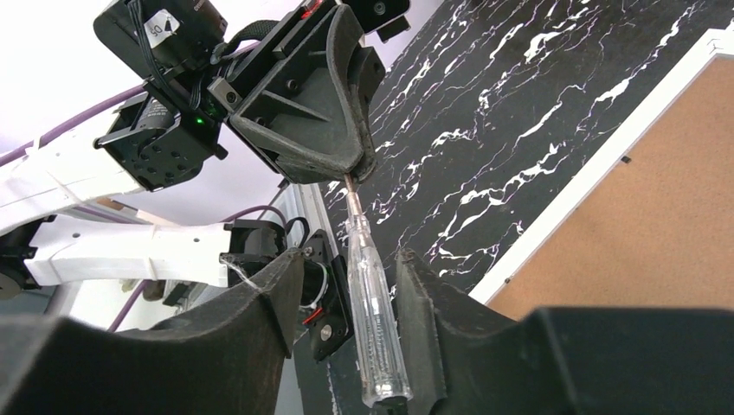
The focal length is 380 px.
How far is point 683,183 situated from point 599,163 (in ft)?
0.183

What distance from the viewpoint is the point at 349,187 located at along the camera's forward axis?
165 mm

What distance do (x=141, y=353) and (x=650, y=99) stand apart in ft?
1.158

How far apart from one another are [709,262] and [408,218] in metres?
0.286

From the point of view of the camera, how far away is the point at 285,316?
0.347ft

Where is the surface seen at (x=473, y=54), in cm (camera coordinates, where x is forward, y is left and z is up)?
(50.3, -14.2, 21.2)

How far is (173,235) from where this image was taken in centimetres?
42.4

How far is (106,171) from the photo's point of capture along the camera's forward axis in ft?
0.994

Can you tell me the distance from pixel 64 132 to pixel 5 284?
0.591 feet

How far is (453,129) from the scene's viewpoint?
46.9cm

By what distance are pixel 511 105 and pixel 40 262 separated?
1.705 feet

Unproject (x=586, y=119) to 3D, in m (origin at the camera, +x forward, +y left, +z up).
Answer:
(0.339, -0.200, 0.084)

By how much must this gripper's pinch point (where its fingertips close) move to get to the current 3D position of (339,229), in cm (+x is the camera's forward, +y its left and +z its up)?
(41.7, 3.4, -1.0)

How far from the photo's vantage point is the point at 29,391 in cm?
3.0

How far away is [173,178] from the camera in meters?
0.308

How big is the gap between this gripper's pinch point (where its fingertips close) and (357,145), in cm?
5.1

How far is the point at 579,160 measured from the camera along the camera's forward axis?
32.9 cm

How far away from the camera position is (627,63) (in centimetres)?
33.2

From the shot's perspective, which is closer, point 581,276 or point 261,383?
point 261,383

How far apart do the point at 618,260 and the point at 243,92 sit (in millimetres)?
268

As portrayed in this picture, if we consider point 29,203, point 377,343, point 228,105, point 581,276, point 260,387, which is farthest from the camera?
point 29,203

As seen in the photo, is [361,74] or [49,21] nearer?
[361,74]

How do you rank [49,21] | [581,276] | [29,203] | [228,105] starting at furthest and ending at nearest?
1. [49,21]
2. [29,203]
3. [581,276]
4. [228,105]

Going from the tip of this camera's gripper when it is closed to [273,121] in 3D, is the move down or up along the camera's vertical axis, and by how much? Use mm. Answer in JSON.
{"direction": "up", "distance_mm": 68}

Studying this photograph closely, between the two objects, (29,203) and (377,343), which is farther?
(29,203)

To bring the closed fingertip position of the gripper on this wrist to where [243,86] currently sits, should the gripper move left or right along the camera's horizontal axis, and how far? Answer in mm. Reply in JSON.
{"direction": "left", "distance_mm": 64}

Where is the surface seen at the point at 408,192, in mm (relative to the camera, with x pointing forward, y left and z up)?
(482, -52, 24)
